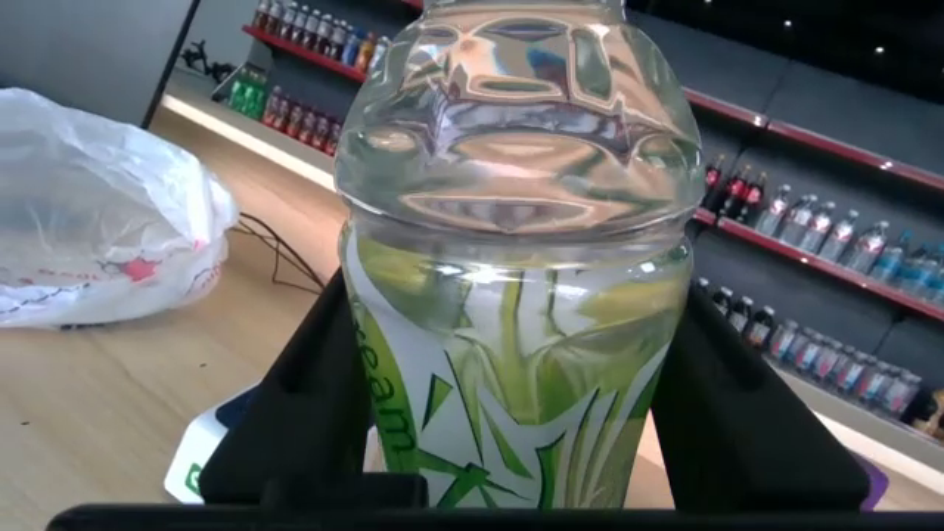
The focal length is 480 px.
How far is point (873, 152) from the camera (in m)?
1.876
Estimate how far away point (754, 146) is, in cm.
199.5
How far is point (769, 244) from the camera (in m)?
1.872
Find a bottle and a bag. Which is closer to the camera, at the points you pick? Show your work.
Bottle: pixel (844, 229), depth ~ 178.9 cm
Bag: pixel (120, 213), depth ~ 58.0 cm
Depths: 58.0 < 178.9
Closer: bag
